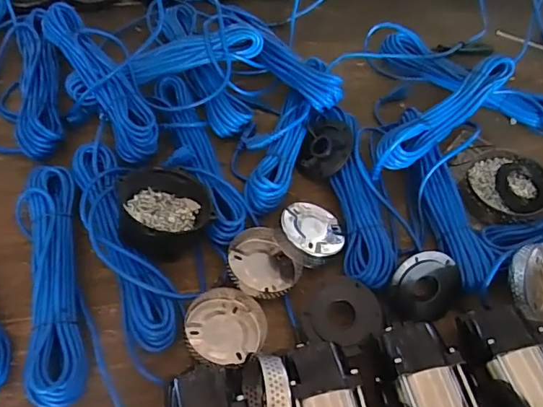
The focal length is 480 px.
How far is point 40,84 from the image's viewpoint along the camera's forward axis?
85.9cm

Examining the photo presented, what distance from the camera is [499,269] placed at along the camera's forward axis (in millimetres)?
674

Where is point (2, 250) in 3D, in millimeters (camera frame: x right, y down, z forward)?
(-411, 71, 752)

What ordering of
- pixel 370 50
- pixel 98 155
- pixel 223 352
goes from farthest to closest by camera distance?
pixel 370 50 > pixel 98 155 > pixel 223 352

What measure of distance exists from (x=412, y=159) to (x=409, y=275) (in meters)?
0.216

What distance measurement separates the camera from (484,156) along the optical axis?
84.2 centimetres

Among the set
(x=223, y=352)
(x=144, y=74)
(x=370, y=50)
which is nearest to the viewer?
(x=223, y=352)

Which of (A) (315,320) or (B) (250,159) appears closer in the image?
(A) (315,320)

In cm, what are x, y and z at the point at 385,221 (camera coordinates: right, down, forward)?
(17.8, 2.7, 74.6)

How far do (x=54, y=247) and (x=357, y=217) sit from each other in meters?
0.439

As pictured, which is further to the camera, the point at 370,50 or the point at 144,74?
the point at 370,50

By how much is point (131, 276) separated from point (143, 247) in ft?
0.169

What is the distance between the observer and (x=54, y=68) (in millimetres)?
900

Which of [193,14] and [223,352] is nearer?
[223,352]

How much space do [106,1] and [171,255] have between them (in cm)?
65.5

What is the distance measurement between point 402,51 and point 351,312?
0.579 m

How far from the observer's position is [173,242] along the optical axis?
2.345ft

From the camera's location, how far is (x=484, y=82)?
2.839ft

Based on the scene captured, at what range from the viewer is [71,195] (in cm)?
73.9

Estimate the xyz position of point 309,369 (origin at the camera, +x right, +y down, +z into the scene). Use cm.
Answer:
(4.4, 19.1, 55.8)

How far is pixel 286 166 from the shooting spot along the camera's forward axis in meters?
0.789

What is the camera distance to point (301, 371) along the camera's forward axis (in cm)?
55.8

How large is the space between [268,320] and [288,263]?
100 millimetres
